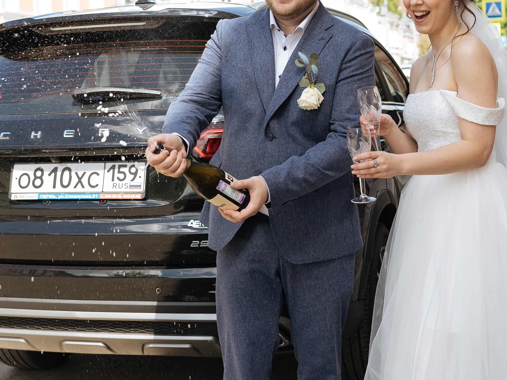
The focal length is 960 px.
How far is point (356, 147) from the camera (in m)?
2.536
